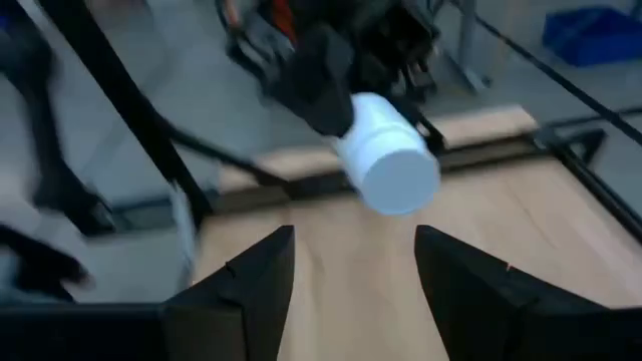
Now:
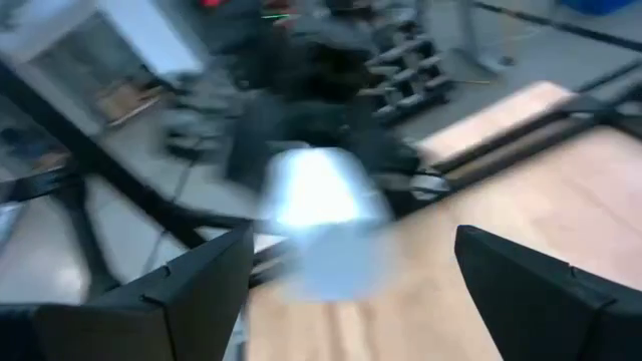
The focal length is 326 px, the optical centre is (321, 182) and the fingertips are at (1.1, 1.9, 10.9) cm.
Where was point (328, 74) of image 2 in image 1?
[386, 36]
